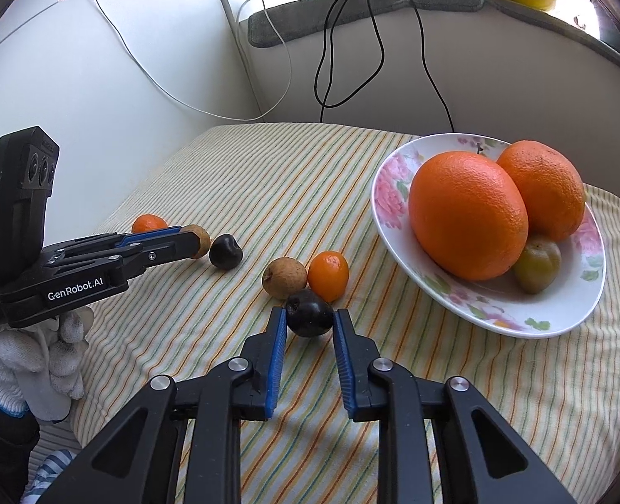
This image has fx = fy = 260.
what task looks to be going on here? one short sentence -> Two grippers seem to be picking up small fruit-like items from the striped cloth.
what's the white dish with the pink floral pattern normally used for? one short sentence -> It's normally used for serving or holding food.
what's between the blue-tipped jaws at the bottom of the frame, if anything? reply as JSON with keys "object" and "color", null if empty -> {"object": "small round fruit-like item", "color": "black"}
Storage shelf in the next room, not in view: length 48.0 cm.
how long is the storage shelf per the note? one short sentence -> The storage shelf is 48.0 cm long.
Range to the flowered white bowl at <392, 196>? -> 15.7 centimeters
